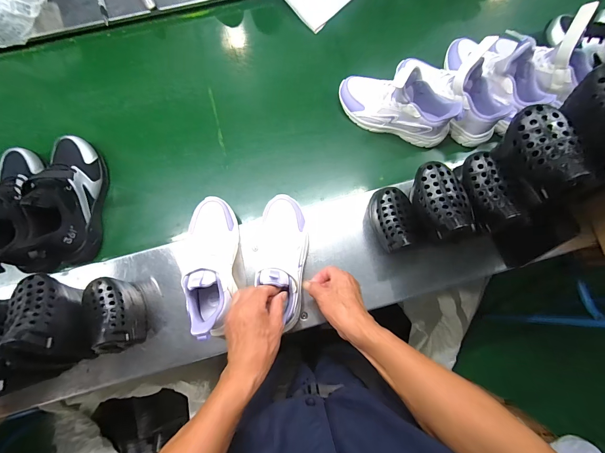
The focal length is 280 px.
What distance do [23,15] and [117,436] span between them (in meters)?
1.22

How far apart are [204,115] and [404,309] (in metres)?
0.94

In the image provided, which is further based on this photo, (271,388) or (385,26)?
(385,26)

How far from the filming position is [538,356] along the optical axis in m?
1.37

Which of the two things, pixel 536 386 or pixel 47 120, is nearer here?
pixel 47 120

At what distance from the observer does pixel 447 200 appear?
0.44 meters

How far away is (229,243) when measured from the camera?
1.784 feet

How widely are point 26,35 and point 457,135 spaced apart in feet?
3.33

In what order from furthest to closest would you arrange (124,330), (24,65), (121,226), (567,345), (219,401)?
(567,345)
(24,65)
(121,226)
(124,330)
(219,401)

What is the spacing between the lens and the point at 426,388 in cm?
33.2

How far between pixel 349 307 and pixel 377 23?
0.71 meters

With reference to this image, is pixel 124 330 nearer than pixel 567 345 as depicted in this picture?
Yes

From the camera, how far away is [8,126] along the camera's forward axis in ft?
2.14

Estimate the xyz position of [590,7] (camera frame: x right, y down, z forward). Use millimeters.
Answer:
(520, -395, 507)

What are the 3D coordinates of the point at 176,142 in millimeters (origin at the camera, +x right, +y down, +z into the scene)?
(-288, -192, 645)

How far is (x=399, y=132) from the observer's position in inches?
25.10

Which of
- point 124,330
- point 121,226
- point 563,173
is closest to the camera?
point 563,173

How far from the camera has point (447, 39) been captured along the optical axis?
710mm

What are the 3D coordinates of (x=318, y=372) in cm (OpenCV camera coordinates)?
(2.6, 23.5, 45.4)

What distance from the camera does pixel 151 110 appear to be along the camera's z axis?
2.144 ft

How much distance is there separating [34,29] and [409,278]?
101.6cm

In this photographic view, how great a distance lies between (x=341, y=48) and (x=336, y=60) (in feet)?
0.12

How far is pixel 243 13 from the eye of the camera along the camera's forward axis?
2.296ft
